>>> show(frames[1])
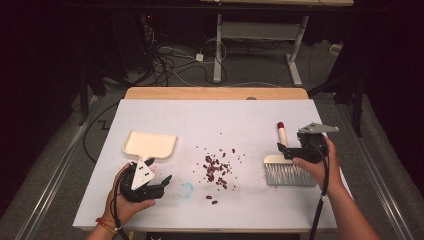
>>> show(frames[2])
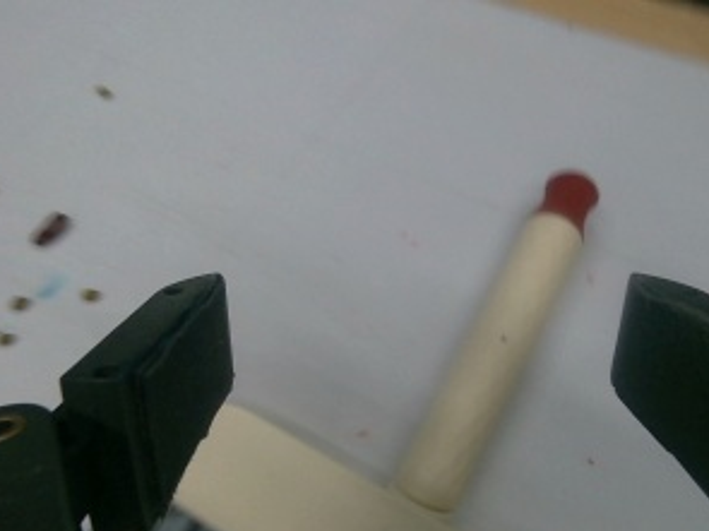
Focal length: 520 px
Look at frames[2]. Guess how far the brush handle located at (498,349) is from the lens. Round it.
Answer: 19cm
